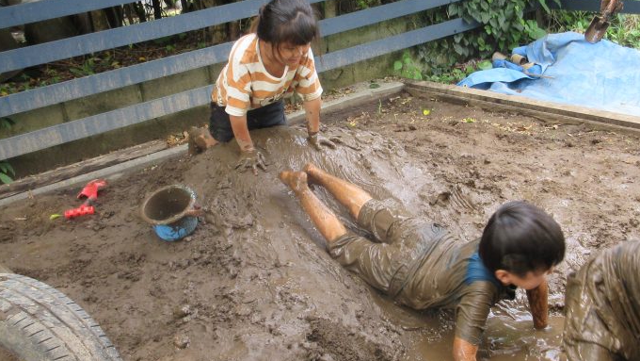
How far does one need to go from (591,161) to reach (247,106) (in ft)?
7.30

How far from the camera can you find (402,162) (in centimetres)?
403

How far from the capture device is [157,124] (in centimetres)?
554

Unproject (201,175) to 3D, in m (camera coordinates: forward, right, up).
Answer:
(3.95, -0.65, 0.03)

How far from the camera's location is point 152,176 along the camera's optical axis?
464 cm

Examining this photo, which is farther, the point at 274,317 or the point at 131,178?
the point at 131,178

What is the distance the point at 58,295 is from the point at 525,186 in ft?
8.75

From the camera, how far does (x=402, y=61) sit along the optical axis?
6412 millimetres

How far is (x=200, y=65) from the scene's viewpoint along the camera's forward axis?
5.32 metres

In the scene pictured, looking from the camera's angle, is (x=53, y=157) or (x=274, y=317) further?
(x=53, y=157)

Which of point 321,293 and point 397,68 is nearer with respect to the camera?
point 321,293

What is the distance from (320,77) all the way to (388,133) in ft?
3.87

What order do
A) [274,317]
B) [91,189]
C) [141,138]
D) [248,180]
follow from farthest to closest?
[141,138], [91,189], [248,180], [274,317]

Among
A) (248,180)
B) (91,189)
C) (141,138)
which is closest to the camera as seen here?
(248,180)

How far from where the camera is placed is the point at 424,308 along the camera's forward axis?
3023mm

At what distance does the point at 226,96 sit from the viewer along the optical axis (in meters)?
3.84

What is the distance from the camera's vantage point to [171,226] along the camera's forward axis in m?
3.57

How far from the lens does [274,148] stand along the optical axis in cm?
391

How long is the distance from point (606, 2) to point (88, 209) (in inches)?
131

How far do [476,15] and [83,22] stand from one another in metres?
3.52

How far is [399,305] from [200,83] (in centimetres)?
310

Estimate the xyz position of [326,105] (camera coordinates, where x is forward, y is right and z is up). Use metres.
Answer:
(5.76, 0.06, 0.62)

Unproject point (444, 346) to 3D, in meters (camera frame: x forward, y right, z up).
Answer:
(2.94, 0.53, -0.70)
